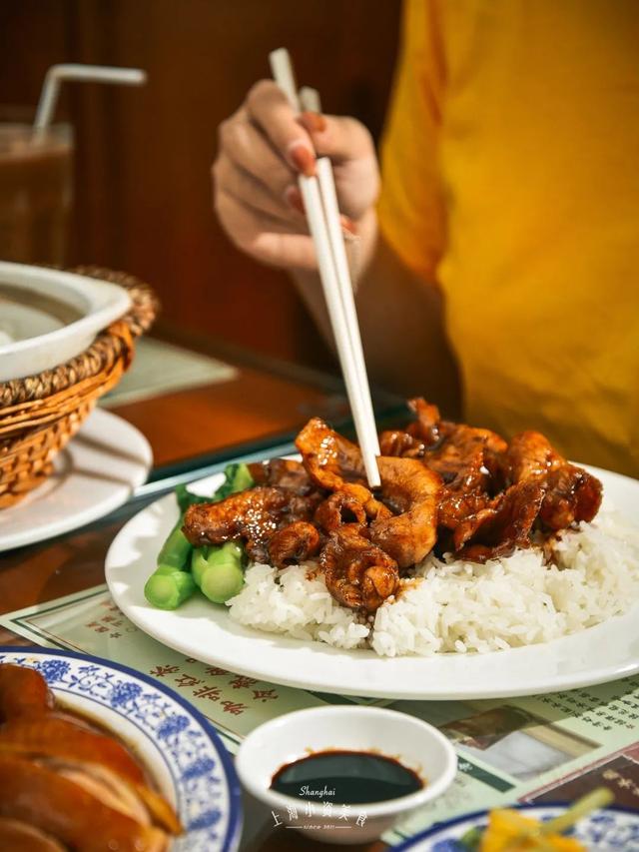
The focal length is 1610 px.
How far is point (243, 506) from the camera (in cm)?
74.7
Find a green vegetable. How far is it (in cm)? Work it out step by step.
Pixel: (199, 559)
Edge pixels: (173, 608), (240, 463)
Size in pixels = √((240 - 173)² + (608 - 463)²) = 160 px
Physical size ≈ 7.2 cm
Distance from the camera = focal length × physical size / size in pixels = 1610 × 7.2 / 160 = 72.5 cm
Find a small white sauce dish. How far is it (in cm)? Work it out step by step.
Pixel: (347, 738)
Edge pixels: (238, 770), (455, 762)
Size in pixels = √((455 - 238)² + (770 - 762)²) = 217 px
Physical size ≈ 8.1 cm
Distance from the camera = focal length × physical size / size in pixels = 1610 × 8.1 / 217 = 60.1 cm
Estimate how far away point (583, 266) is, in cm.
102.0
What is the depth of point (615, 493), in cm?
82.4
